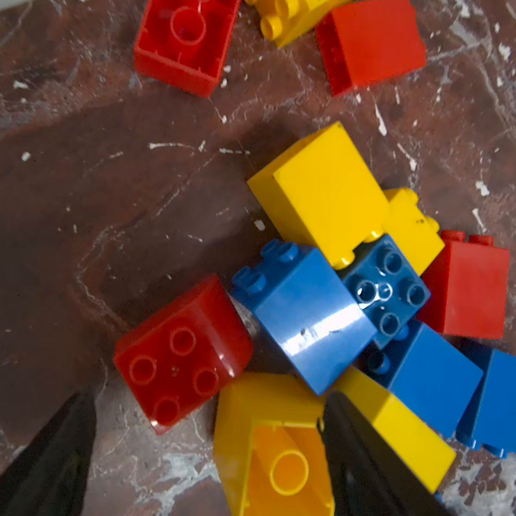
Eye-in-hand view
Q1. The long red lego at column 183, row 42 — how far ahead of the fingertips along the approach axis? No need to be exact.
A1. 8 centimeters

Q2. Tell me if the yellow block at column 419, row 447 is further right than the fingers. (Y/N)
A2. Y

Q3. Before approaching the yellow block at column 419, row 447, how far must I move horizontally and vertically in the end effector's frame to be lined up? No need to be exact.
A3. right by 7 centimeters, down by 3 centimeters

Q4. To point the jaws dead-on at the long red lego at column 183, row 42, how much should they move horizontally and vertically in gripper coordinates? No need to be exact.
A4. left by 1 centimeter, up by 8 centimeters

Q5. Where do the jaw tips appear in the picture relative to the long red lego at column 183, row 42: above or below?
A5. below

